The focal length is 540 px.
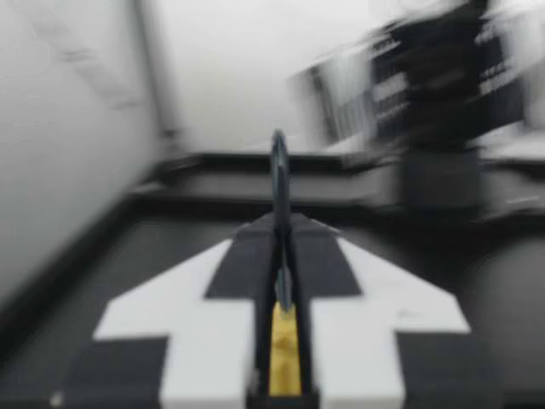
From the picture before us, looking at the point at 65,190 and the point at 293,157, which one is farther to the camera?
the point at 293,157

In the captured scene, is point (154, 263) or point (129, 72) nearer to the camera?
point (154, 263)

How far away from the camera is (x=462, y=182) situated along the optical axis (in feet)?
1.946

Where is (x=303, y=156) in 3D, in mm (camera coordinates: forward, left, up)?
(844, -22, 70)

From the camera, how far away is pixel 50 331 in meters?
0.514

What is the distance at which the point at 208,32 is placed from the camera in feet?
2.757

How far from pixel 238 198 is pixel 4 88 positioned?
0.987ft

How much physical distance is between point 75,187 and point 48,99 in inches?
4.44

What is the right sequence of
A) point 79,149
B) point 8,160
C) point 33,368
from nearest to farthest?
point 33,368 → point 8,160 → point 79,149

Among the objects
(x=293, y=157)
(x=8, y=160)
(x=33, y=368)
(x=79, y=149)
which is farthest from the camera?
(x=293, y=157)

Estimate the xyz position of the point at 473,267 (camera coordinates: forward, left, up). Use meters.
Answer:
(0.562, -0.191, -0.069)

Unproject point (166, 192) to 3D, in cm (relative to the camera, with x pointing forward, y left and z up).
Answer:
(79.4, 17.9, 1.4)

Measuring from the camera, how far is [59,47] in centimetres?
65.1

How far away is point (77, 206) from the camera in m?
0.686

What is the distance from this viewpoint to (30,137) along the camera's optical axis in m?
0.605

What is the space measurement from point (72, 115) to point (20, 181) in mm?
123

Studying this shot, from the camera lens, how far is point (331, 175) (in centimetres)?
81.2

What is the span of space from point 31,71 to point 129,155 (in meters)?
0.218

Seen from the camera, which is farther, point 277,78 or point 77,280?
point 277,78

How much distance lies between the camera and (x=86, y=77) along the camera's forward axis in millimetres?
703

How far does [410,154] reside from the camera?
0.595 meters

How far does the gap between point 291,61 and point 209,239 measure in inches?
13.84

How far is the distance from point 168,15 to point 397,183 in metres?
0.451
